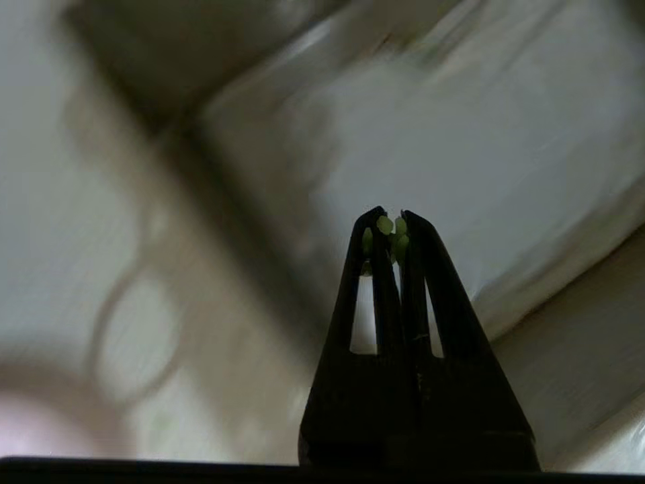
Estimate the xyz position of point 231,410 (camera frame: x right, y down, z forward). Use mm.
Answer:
(-53, 99, 260)

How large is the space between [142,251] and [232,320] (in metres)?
0.067

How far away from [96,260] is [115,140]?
0.243 feet

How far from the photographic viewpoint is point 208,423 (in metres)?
0.259

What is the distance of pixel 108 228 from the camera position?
0.268 m

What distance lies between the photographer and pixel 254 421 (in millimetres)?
259

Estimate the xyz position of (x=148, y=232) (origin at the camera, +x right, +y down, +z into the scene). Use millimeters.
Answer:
(-104, -6, 267)

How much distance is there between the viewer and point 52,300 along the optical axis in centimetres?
26.5

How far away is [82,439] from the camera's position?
0.260m

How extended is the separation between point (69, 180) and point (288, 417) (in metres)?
0.194

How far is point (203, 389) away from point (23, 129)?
0.191 m

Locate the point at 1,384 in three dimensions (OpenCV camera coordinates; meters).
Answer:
(-0.185, 0.082, 0.262)

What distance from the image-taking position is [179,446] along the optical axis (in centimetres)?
25.8

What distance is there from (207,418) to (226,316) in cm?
6.0

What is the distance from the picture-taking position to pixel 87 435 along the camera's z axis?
26.0cm

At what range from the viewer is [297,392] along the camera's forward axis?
26.2 centimetres

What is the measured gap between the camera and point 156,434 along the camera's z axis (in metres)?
0.259

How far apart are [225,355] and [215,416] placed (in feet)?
0.118
